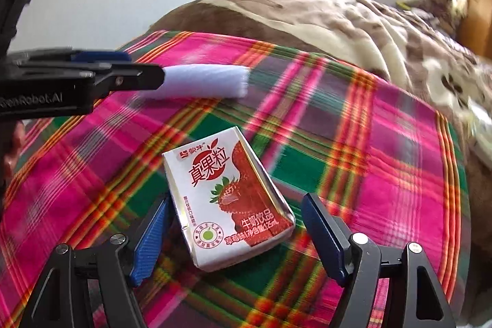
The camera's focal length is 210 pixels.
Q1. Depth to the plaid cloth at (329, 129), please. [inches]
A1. 7.0 in

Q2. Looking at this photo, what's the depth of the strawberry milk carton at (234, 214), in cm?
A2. 10.3 cm

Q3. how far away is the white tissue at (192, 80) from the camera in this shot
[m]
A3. 0.196 m

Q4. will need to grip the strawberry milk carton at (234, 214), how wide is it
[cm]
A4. 5.4 cm

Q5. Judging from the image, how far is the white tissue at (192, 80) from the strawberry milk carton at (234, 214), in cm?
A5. 14.0 cm

